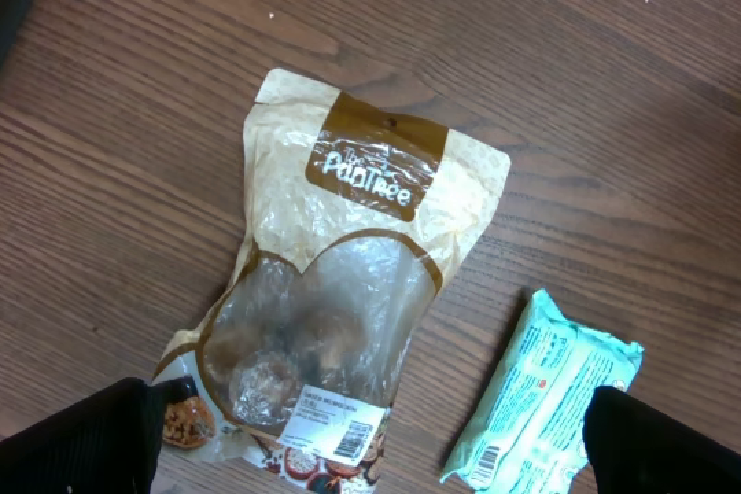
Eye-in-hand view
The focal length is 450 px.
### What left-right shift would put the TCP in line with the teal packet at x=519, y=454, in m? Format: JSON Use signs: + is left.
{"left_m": -0.089}

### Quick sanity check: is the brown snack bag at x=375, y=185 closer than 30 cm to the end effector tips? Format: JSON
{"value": true}

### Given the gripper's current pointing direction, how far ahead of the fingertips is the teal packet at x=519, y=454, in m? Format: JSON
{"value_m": 0.111}

